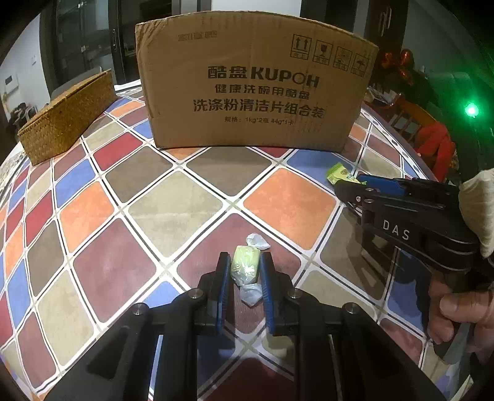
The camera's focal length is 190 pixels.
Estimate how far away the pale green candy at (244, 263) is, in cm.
12.3
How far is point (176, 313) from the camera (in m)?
0.062
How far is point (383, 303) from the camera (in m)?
0.109
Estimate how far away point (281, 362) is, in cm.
8.9
